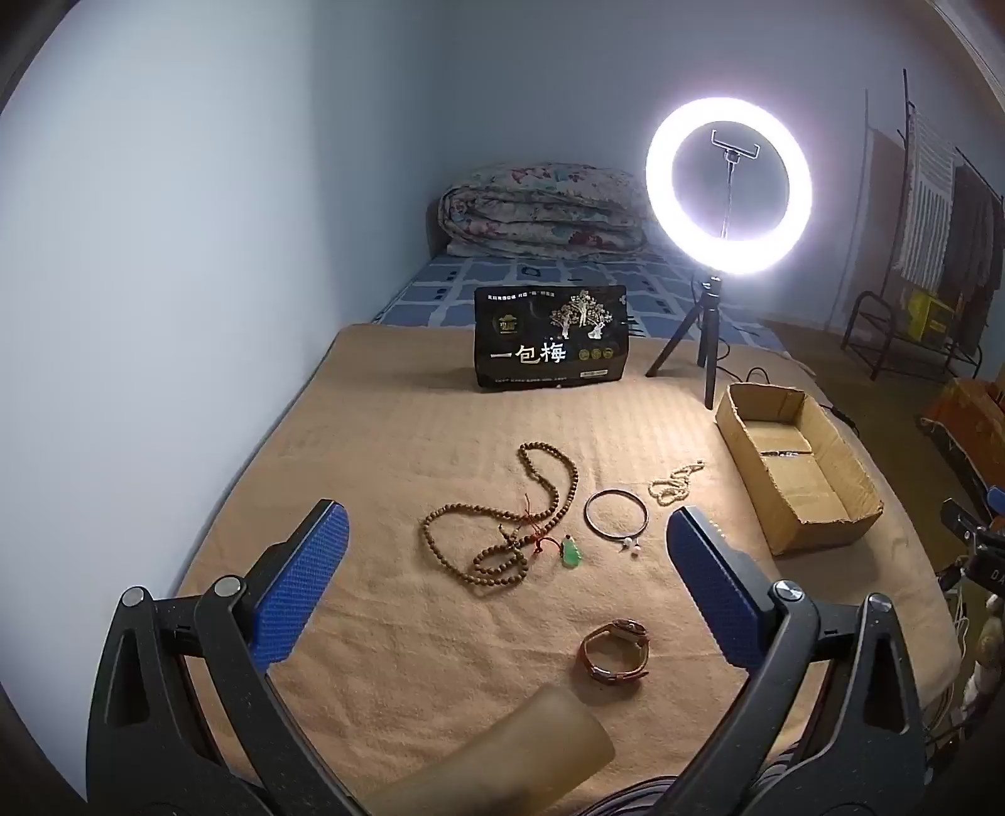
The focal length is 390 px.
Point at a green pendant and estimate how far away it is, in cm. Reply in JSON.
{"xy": [570, 553], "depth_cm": 35.5}
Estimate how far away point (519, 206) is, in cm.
115.1
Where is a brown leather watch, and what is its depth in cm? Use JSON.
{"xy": [629, 630], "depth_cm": 26.8}
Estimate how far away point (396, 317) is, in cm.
84.9
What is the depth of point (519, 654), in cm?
27.3
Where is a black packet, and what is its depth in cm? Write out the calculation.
Position in the image: (535, 335)
Edges: (551, 285), (551, 386)
Size in pixels = 386 - 285 = 101 px
Physical size ≈ 15.1 cm
Depth = focal length · physical size / size in pixels = 390 · 15.1 / 101 = 58.3 cm
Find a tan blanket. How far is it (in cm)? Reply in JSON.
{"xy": [402, 664], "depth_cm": 26.0}
